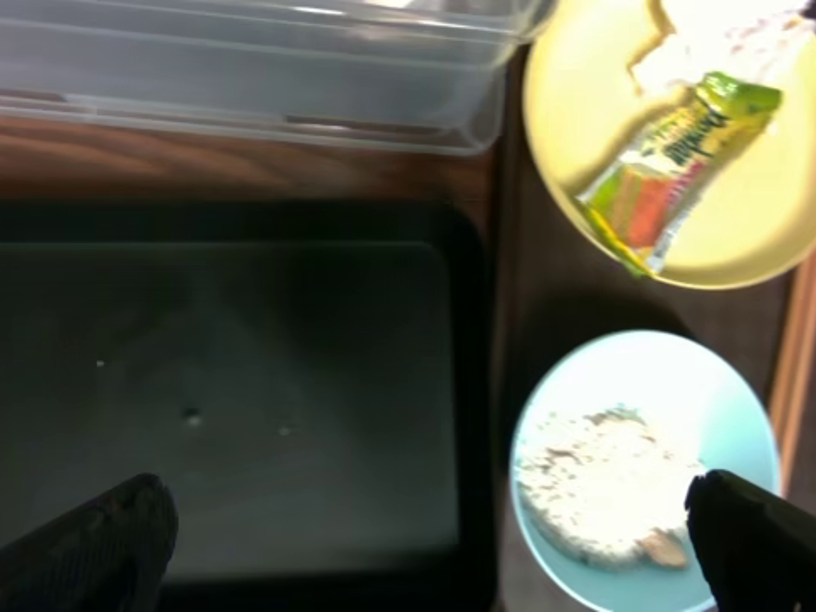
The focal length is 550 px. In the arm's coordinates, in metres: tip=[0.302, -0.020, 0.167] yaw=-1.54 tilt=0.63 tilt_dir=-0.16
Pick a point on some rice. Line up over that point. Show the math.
Rice: at (606, 475)
Going straight down, the gripper lands at: (374, 434)
Offset right in the picture ≈ 0.113 m
Offset up in the picture ≈ -0.019 m
Picture right, in the arm's axes = (cos(yaw), sin(yaw)) = (cos(-1.54), sin(-1.54)) = (0.031, -1.000)
Picture up, in the arm's axes = (-sin(yaw), cos(yaw)) = (1.000, 0.031)
Move = offset right · picture right + offset up · picture up = 0.113 · (0.031, -1.000) + (-0.019) · (1.000, 0.031) = (-0.015, -0.114) m
Goal = tip + move = (0.302, -0.020) + (-0.015, -0.114) = (0.287, -0.134) m
Length of the move = √((-0.015)² + (-0.114)²) = 0.115 m
Lined up before moving (within 0.02 m)? 0.115 ≥ 0.02, so no
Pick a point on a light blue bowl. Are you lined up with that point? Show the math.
Light blue bowl: at (645, 371)
Going straight down, the gripper lands at: (374, 434)
Offset right in the picture ≈ 0.136 m
Offset up in the picture ≈ 0.032 m
Picture right, in the arm's axes = (cos(yaw), sin(yaw)) = (cos(-1.54), sin(-1.54)) = (0.031, -1.000)
Picture up, in the arm's axes = (-sin(yaw), cos(yaw)) = (1.000, 0.031)
Move = offset right · picture right + offset up · picture up = 0.136 · (0.031, -1.000) + 0.032 · (1.000, 0.031) = (0.036, -0.135) m
Goal = tip + move = (0.302, -0.020) + (0.036, -0.135) = (0.338, -0.155) m
Length of the move = √(0.036² + (-0.135)²) = 0.140 m
Lined up (within 0.02 m)? 0.140 ≥ 0.02, so no
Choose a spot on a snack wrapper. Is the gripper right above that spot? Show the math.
Snack wrapper: at (640, 198)
Going straight down, the gripper lands at: (374, 434)
Offset right in the picture ≈ 0.133 m
Offset up in the picture ≈ 0.121 m
Picture right, in the arm's axes = (cos(yaw), sin(yaw)) = (cos(-1.54), sin(-1.54)) = (0.031, -1.000)
Picture up, in the arm's axes = (-sin(yaw), cos(yaw)) = (1.000, 0.031)
Move = offset right · picture right + offset up · picture up = 0.133 · (0.031, -1.000) + 0.121 · (1.000, 0.031) = (0.125, -0.129) m
Goal = tip + move = (0.302, -0.020) + (0.125, -0.129) = (0.427, -0.149) m
Length of the move = √(0.125² + (-0.129)²) = 0.180 m
Lined up (within 0.02 m)? 0.180 ≥ 0.02, so no
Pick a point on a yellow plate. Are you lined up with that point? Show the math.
Yellow plate: at (765, 215)
Going straight down, the gripper lands at: (374, 434)
Offset right in the picture ≈ 0.214 m
Offset up in the picture ≈ 0.119 m
Picture right, in the arm's axes = (cos(yaw), sin(yaw)) = (cos(-1.54), sin(-1.54)) = (0.031, -1.000)
Picture up, in the arm's axes = (-sin(yaw), cos(yaw)) = (1.000, 0.031)
Move = offset right · picture right + offset up · picture up = 0.214 · (0.031, -1.000) + 0.119 · (1.000, 0.031) = (0.126, -0.210) m
Goal = tip + move = (0.302, -0.020) + (0.126, -0.210) = (0.428, -0.230) m
Length of the move = √(0.126² + (-0.210)²) = 0.245 m
Lined up (within 0.02 m)? 0.245 ≥ 0.02, so no
